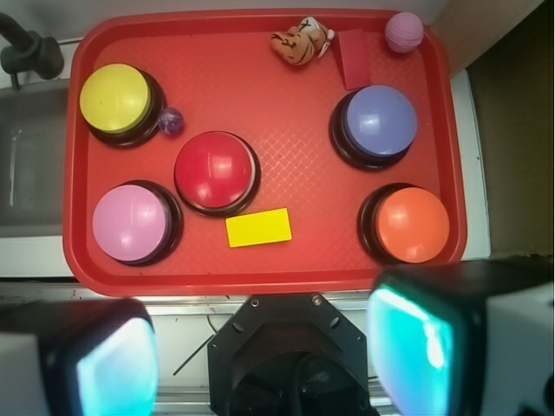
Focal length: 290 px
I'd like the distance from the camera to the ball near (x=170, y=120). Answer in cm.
27.6 centimetres
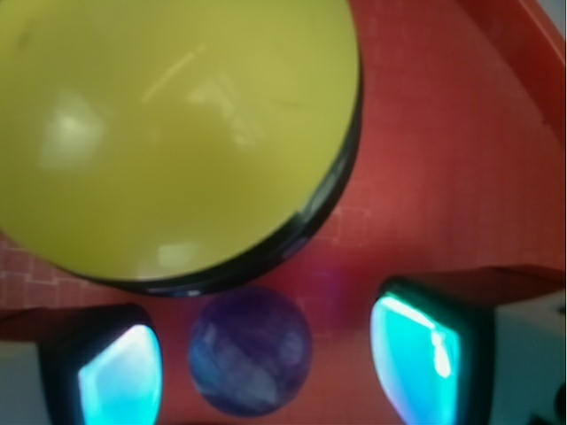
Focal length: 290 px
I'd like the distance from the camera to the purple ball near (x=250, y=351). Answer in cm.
5.2 centimetres
